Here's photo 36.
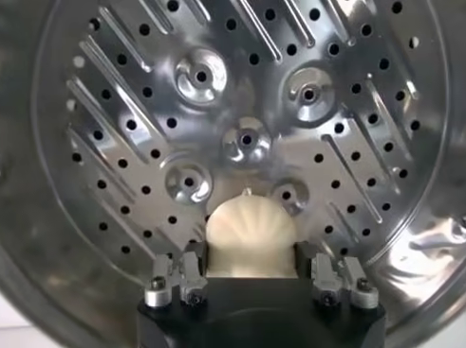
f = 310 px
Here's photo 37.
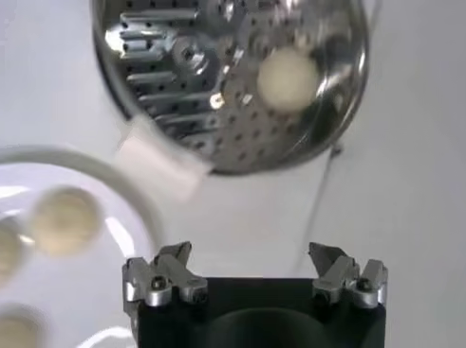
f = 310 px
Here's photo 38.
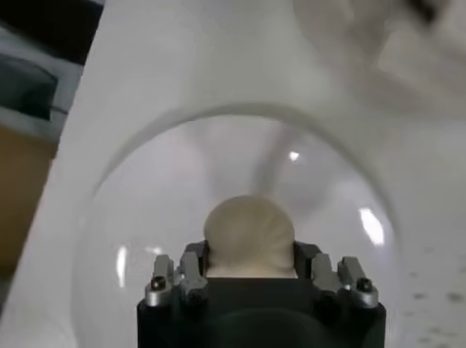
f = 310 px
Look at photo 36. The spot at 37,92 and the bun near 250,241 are 6.7 inches apart.
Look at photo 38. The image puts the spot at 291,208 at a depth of 12.6 inches.
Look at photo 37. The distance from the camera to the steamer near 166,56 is 13.6 inches.
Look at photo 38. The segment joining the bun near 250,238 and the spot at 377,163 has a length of 7.5 inches.
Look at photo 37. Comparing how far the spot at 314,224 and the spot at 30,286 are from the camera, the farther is the spot at 314,224.
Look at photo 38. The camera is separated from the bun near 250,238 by 8.5 inches.
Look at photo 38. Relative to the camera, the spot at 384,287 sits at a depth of 12.5 inches.
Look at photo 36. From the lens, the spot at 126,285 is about 9.0 inches away.
